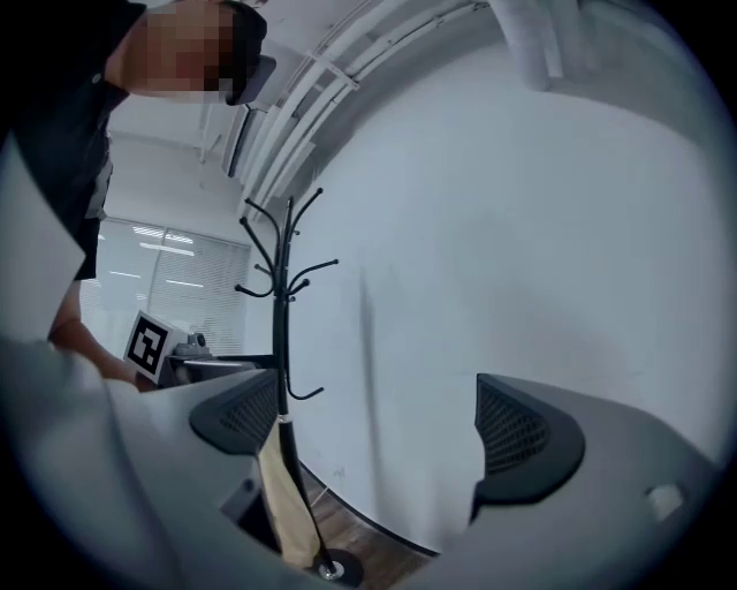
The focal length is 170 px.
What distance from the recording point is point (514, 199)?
0.401 m

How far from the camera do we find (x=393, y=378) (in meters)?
0.631

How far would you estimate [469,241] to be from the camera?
0.498 m

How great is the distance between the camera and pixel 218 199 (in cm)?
165.7

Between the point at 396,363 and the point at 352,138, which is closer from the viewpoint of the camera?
the point at 396,363

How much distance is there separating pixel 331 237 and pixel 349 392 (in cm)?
90.7

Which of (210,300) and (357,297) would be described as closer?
(357,297)

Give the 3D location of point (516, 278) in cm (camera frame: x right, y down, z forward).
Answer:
(39.4, -3.2, 39.4)

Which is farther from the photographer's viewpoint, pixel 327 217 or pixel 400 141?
pixel 327 217

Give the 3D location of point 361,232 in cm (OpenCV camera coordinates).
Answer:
(-5.4, -30.1, 87.6)

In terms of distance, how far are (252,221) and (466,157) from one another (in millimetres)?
2480

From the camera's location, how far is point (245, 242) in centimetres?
188.5

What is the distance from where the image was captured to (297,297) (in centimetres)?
133.2

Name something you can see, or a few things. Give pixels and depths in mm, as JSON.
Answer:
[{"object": "black coat rack", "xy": [280, 287], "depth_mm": 507}]

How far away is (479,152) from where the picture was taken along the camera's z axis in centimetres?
47.3

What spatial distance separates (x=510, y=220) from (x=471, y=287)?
23.3cm

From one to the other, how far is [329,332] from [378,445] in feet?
2.037

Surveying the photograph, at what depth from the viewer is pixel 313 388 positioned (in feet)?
3.370
